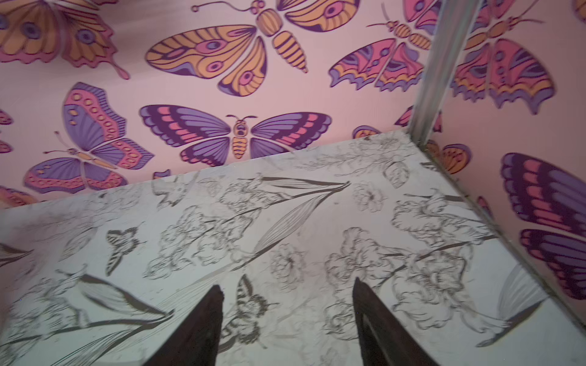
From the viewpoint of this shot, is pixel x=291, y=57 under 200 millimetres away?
no
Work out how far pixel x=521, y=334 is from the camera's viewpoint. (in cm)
21.9 centimetres
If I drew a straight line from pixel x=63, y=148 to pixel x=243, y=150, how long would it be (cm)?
36.2 centimetres
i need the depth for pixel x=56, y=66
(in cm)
33.3 centimetres
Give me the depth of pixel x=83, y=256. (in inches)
14.3 inches
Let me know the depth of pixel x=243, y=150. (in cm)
47.5 centimetres
